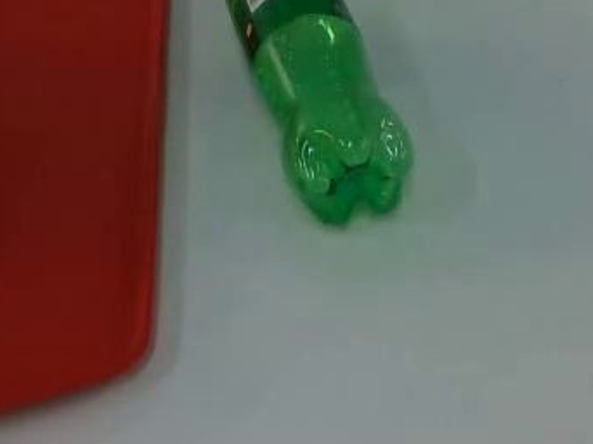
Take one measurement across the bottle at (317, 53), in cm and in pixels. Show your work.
Real size ≈ 5.7 cm
Opposite edges: (256, 80), (359, 36)
Size in pixels = √((359 − 256)² + (80 − 36)²) = 112 px
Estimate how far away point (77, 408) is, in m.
0.454
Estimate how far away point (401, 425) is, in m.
0.442
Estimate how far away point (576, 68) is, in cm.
58.6
